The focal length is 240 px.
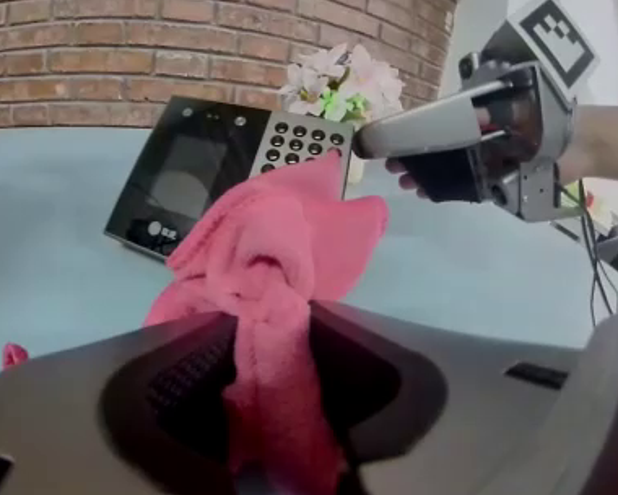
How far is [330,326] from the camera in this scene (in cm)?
8.9

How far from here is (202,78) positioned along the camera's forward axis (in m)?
0.398

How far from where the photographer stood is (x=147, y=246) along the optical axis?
13.8cm

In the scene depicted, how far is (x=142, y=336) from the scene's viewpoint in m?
0.065

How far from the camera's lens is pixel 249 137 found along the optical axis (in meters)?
0.149

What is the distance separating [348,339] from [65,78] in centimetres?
63.6

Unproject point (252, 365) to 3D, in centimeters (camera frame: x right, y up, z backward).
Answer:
(-2.0, -4.7, -9.4)

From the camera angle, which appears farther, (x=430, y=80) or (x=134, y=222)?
(x=430, y=80)

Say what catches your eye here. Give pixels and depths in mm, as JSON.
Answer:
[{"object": "pink cloth", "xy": [267, 243], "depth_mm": 94}]

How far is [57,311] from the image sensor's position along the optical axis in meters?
0.104

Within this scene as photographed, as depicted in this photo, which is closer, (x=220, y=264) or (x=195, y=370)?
(x=195, y=370)

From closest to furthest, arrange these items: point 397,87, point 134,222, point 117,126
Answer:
point 134,222
point 397,87
point 117,126

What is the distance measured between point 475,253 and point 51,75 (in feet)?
2.642

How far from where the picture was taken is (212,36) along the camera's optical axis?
0.351m

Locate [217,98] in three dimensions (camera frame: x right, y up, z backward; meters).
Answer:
(-0.192, 0.320, -0.437)

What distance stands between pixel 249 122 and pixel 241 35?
1.397 ft

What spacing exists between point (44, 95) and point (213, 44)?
0.396 meters

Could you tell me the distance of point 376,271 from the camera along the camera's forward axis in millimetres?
231
